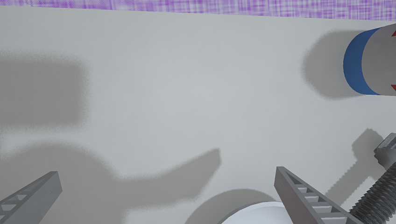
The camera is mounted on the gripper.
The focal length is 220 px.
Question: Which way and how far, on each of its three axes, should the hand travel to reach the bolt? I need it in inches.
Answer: right: 5.7 inches / down: 1.4 inches / forward: 1.2 inches

